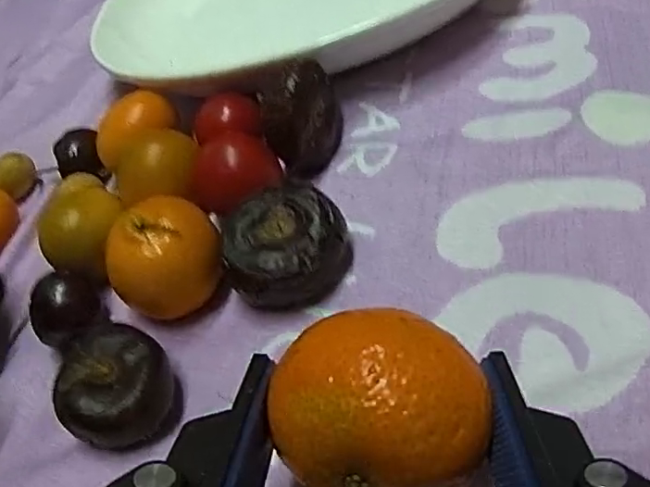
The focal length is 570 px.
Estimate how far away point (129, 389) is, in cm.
14.6
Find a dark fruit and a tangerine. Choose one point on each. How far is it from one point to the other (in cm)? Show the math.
Dark fruit: at (285, 244), depth ≈ 17.0 cm
Tangerine: at (378, 404), depth ≈ 9.3 cm
Difference across the image ≈ 3.8 cm
Depth difference = 17.0 - 9.3 = 7.7 cm
Total distance = sqrt(difference across the image^2 + depth difference^2) = sqrt(3.8^2 + 7.7^2) = 8.6 cm
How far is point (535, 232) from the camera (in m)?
0.173
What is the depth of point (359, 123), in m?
0.225
